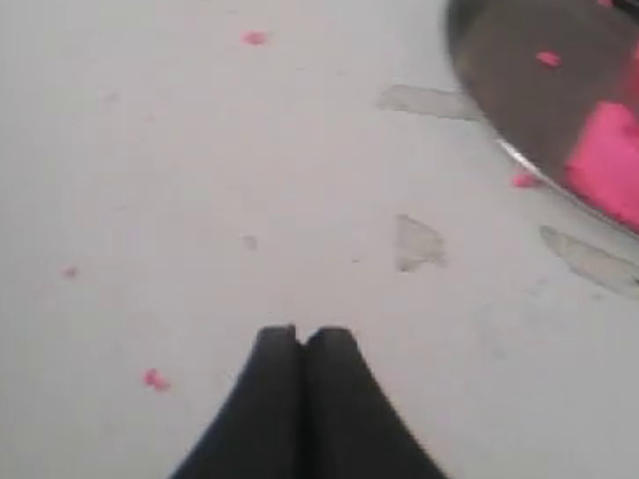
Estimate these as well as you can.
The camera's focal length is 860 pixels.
Query: So which is further, the spot at pixel <476, 221> or the spot at pixel <71, 245>?
Result: It's the spot at pixel <476, 221>.
Query: Give me the range from the camera to the spot at pixel <504, 379>.
Result: Somewhere near 14 inches.
Query: Along the viewing direction, how far away is the spot at pixel <513, 18>?
Result: About 20 inches.
Query: What distance is the spot at pixel <222, 437> from the camera at?
Result: Close to 4 inches.
Query: Depth of the spot at pixel <166, 41> from the viewer?
Result: 17 inches or so.
